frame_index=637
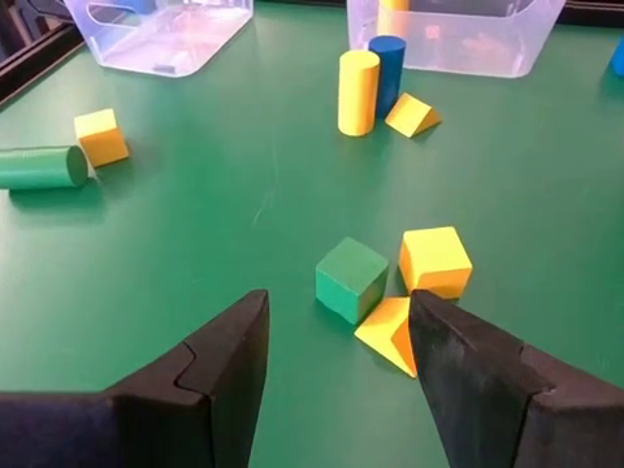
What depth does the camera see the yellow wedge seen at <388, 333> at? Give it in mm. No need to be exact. 217 mm.
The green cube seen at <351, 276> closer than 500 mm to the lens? Yes.
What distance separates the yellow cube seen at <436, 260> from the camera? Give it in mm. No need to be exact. 228 mm.
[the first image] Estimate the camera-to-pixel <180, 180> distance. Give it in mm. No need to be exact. 327 mm.
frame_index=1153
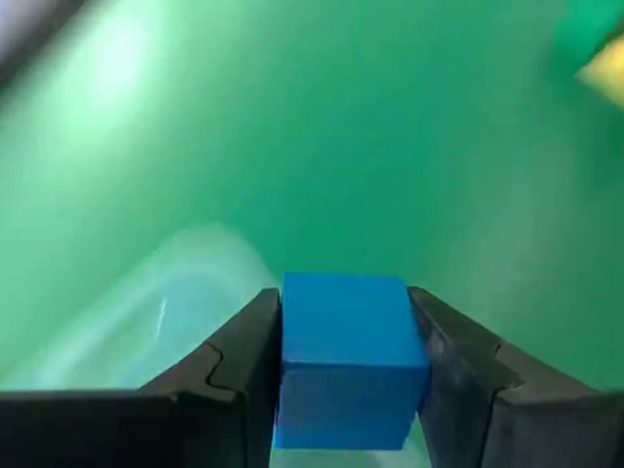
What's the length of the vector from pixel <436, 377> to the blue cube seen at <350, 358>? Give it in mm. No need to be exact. 17 mm.
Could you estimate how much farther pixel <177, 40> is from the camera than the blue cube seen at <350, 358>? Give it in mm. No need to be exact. 234 mm.
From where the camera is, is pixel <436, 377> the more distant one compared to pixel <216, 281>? No.
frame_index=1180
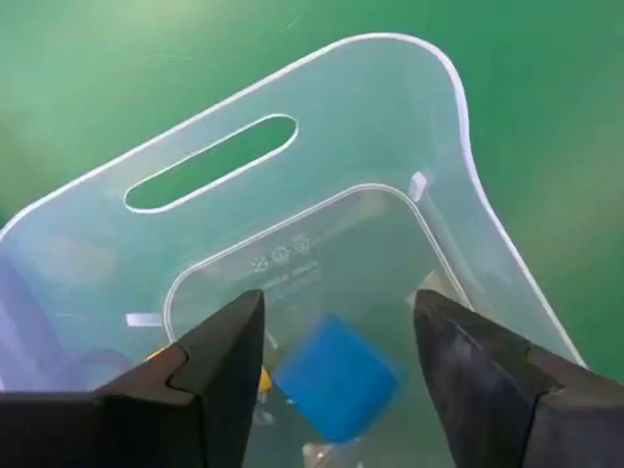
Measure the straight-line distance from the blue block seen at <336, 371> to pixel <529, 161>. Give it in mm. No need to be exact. 116 mm.
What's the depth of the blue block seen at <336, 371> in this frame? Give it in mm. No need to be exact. 145 mm.
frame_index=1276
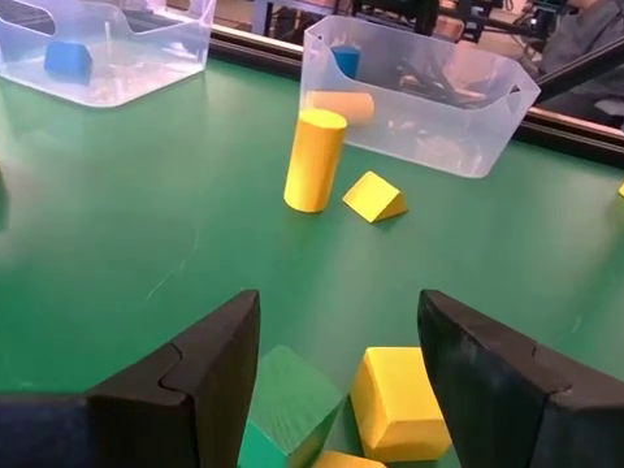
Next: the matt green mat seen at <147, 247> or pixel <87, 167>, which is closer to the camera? The matt green mat seen at <147, 247>.
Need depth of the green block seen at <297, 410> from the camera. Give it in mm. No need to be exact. 131 mm.
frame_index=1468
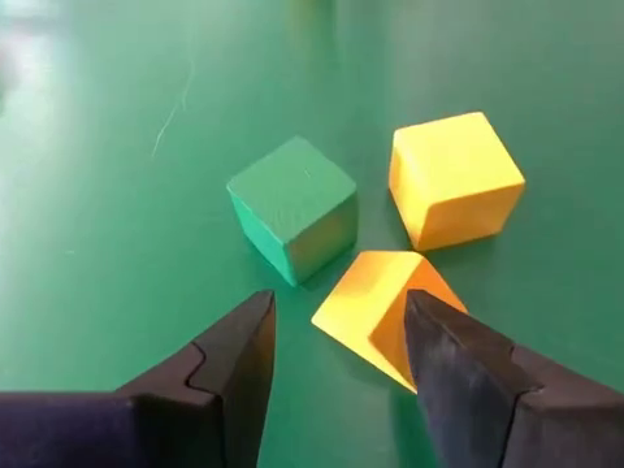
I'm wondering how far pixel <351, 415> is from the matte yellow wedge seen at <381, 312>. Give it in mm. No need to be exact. 33 mm.
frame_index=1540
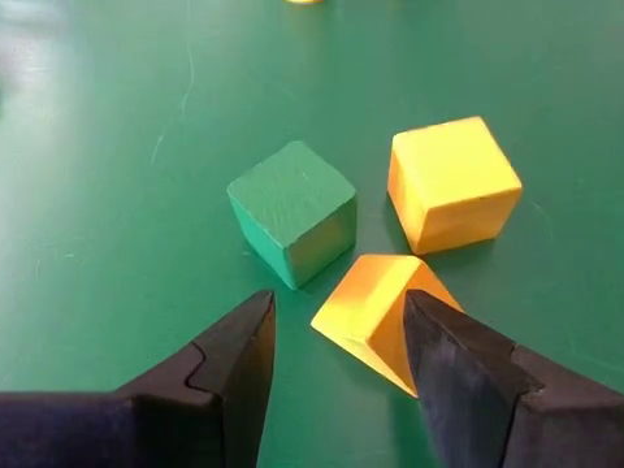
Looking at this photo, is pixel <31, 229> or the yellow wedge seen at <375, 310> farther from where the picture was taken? Pixel <31, 229>.
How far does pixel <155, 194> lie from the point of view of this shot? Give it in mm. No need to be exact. 171 mm.
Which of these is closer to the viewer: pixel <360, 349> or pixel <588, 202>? Pixel <360, 349>.
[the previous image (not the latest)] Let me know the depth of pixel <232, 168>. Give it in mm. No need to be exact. 173 mm.
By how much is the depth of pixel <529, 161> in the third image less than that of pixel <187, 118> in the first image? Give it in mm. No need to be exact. 208 mm.
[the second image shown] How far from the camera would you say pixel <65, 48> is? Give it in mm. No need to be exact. 338 mm.
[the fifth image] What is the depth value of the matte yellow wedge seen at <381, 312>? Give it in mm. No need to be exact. 113 mm.
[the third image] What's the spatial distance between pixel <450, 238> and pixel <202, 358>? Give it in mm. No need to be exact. 131 mm.
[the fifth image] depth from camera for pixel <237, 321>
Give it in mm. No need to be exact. 83 mm.
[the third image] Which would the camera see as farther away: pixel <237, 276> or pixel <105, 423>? Pixel <237, 276>.
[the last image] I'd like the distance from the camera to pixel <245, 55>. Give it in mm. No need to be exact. 213 mm.
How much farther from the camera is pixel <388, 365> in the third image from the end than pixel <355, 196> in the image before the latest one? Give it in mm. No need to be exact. 28 mm.
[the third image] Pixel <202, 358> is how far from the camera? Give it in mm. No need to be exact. 68 mm.
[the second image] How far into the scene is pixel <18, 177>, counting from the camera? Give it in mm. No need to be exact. 301 mm.
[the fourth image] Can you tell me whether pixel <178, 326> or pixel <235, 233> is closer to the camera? Pixel <178, 326>.
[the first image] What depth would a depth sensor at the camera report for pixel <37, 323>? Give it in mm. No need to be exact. 245 mm.
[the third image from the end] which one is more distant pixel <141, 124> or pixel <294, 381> Pixel <141, 124>.
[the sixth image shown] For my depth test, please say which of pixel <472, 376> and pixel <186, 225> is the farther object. Pixel <186, 225>.
